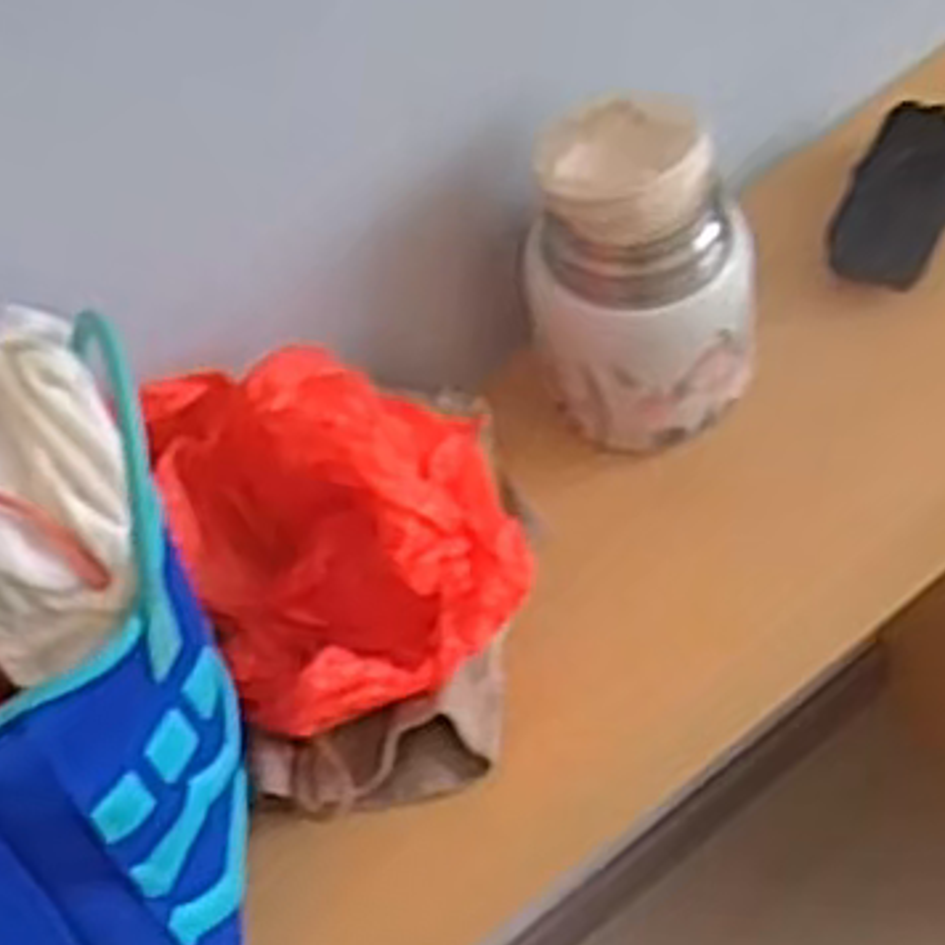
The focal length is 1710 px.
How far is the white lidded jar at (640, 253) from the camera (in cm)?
73.8
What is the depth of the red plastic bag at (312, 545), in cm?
68.2
